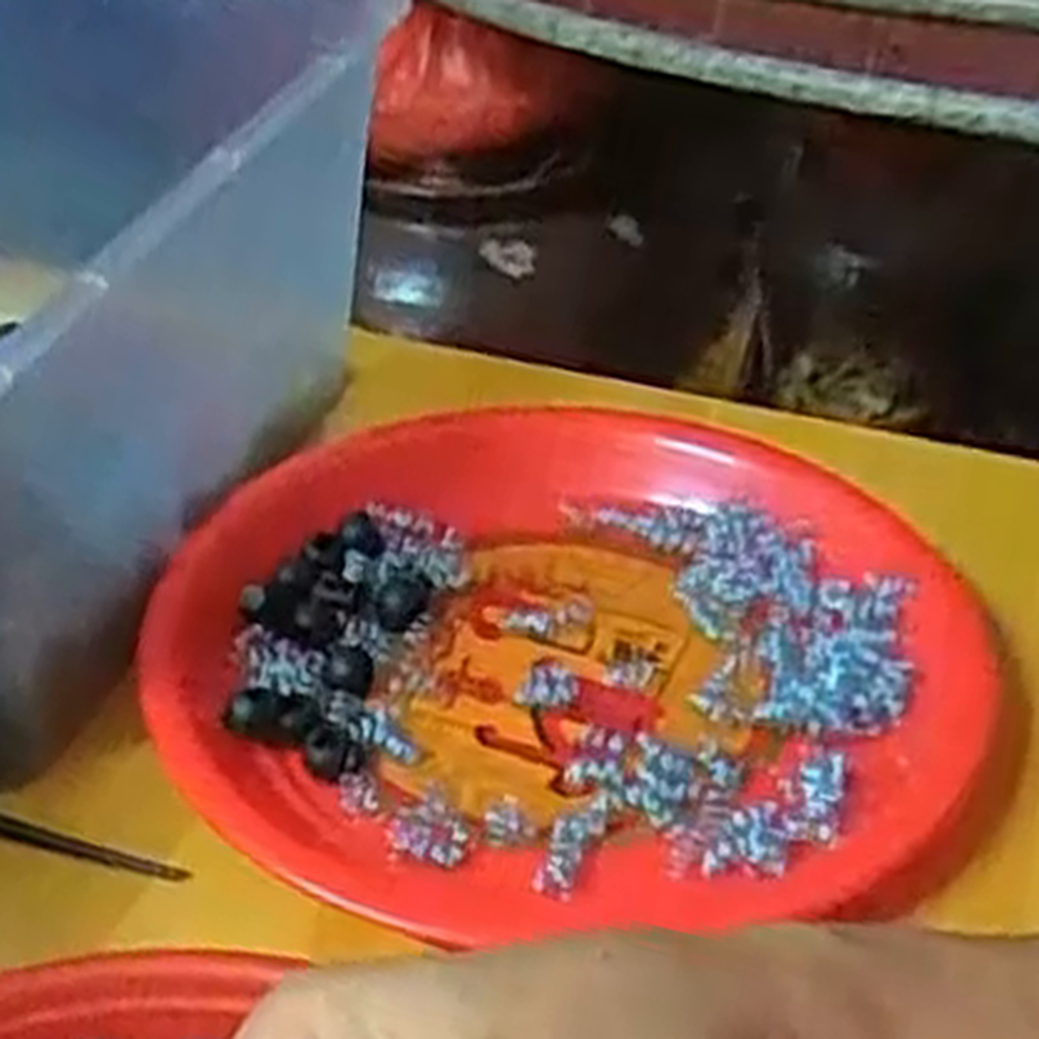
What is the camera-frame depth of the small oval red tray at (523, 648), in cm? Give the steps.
Edge pixels: (140, 702), (998, 637)
Physical size across the line of sight ≈ 25.0 cm
Size in the image = √((998 − 140)² + (702 − 637)²) = 860 px
Focal length ≈ 1640 px
Distance from the camera = focal length × physical size / size in the image = 1640 × 25.0 / 860 = 47.7 cm
